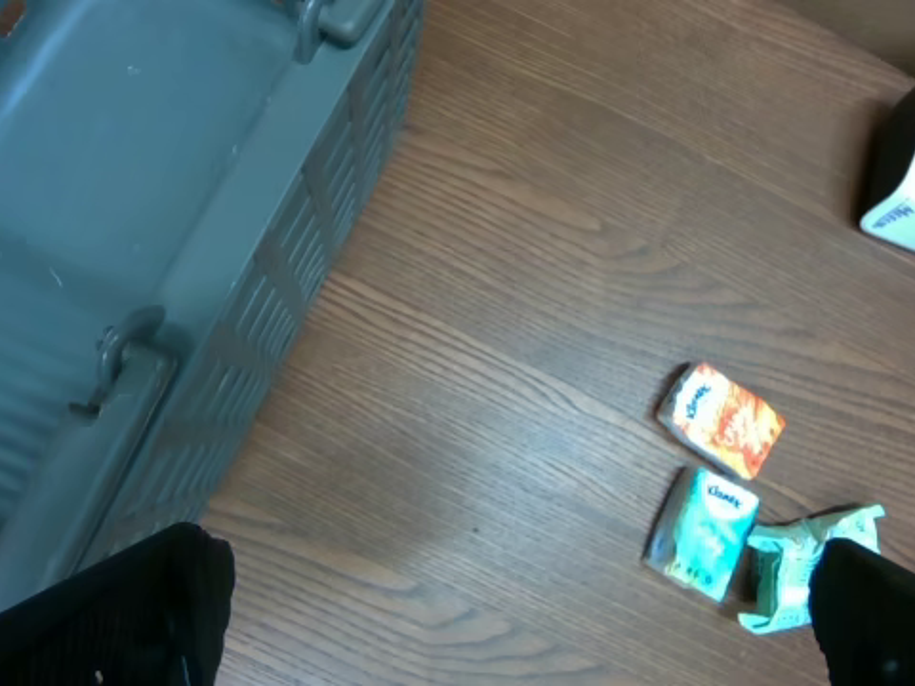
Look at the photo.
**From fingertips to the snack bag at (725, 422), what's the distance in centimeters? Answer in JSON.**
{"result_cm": 35.6}

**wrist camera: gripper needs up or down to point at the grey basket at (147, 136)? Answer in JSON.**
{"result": "up"}

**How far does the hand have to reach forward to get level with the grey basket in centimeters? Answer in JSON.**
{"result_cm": 34.1}

